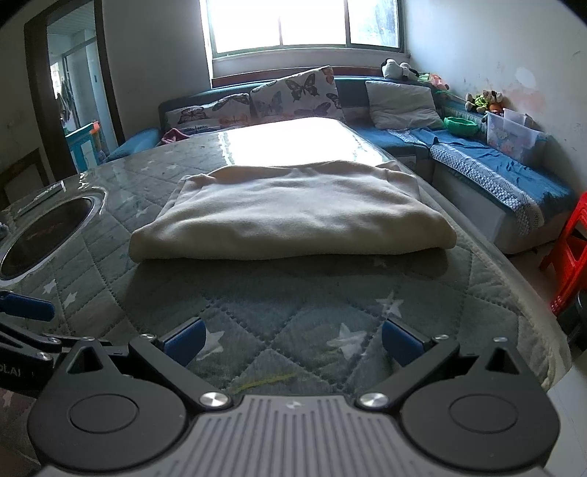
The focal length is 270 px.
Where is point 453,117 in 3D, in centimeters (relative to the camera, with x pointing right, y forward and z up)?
(123.6, 166.7, 106.1)

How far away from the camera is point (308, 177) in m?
0.293

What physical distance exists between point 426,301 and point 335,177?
166 mm

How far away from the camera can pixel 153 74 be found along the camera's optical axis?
58.66 inches

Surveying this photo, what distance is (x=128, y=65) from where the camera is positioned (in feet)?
4.521

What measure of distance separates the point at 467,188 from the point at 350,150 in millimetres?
1183

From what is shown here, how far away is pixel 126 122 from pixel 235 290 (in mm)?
2185

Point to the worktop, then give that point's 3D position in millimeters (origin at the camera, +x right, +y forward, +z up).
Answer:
(279, 305), at (-11, 182, -34)

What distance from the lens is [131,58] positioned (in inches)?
53.13

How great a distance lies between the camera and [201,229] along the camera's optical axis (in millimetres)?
214

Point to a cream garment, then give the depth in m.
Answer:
(290, 212), 0.227 m

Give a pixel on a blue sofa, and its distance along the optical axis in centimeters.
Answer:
(495, 164), 118.1 centimeters

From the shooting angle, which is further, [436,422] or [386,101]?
[386,101]

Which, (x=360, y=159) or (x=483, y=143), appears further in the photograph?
(x=483, y=143)

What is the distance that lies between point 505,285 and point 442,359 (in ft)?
0.539

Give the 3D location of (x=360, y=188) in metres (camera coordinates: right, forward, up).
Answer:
(0.064, 0.255, 0.064)

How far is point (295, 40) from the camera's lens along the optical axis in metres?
2.108

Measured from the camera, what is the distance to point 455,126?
1539 mm

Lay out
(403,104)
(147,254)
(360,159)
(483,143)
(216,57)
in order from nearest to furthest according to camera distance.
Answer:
(147,254) → (360,159) → (483,143) → (403,104) → (216,57)

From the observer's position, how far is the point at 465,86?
1.659 metres
